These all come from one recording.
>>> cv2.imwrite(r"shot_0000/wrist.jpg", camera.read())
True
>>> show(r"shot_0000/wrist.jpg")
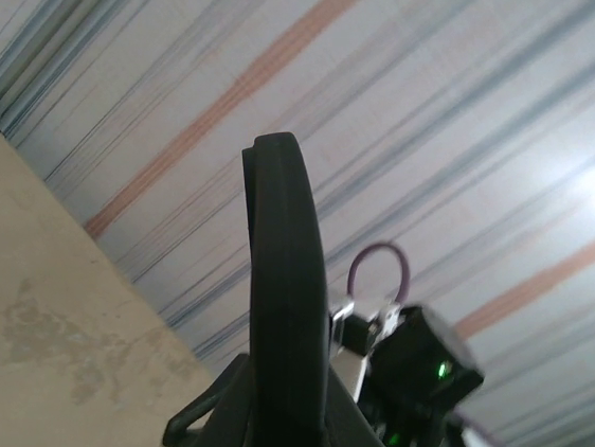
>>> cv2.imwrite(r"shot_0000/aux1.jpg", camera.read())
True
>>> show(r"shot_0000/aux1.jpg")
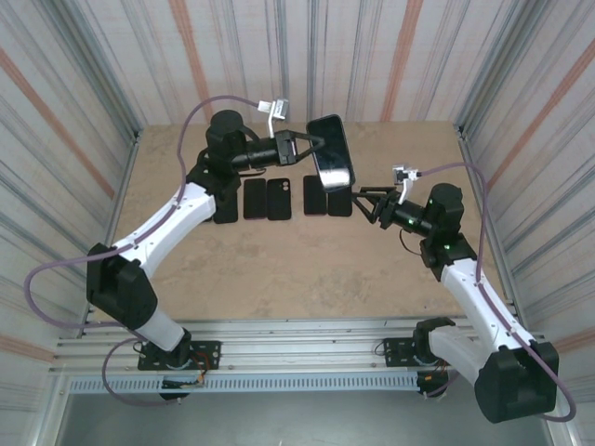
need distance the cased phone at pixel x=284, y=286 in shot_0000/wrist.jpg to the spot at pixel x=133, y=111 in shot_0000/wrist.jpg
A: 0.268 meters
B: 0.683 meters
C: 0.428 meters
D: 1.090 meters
B
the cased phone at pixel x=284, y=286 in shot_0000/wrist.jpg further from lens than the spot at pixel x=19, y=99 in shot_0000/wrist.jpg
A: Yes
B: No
B
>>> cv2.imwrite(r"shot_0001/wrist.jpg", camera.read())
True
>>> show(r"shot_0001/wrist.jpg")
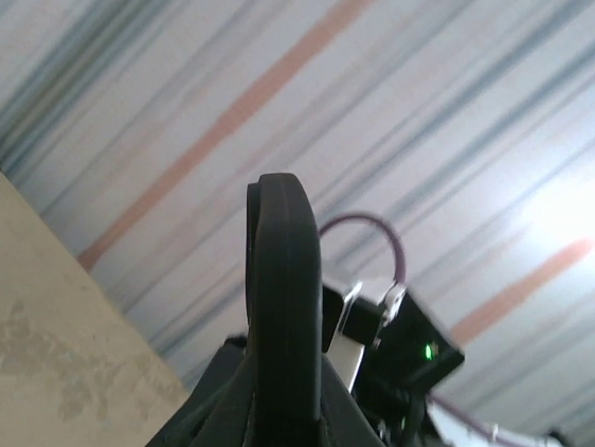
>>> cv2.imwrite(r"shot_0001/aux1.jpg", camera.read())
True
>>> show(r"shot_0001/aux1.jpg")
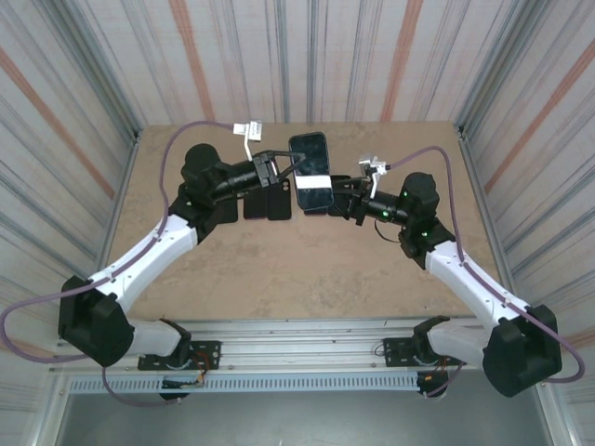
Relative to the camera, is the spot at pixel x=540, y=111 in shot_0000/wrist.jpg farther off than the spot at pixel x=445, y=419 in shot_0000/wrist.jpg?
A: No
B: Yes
B
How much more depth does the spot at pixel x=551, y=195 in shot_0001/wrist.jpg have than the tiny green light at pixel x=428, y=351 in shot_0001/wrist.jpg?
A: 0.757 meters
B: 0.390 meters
B
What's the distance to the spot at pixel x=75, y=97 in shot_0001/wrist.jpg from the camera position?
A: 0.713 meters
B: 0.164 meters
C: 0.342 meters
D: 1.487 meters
A
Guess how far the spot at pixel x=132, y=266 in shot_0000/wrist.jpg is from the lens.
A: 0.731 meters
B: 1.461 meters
A
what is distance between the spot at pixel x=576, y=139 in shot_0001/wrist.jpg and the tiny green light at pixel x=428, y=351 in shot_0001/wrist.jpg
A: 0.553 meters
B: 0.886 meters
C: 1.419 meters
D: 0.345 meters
A
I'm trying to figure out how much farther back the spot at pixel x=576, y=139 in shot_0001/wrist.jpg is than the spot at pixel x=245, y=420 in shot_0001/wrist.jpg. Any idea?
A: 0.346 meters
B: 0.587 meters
B
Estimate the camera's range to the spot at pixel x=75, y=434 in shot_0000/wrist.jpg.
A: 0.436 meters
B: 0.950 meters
A
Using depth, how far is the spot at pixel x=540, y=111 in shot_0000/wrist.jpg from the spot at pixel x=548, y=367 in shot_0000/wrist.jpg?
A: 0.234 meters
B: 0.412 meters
B
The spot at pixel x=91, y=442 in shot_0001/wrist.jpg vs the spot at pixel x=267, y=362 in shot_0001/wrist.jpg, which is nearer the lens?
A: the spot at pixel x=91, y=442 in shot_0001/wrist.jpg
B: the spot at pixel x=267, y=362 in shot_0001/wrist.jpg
B
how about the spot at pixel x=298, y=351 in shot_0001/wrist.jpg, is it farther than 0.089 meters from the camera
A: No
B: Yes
A
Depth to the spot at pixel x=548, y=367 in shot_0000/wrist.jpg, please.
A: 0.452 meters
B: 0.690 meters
B
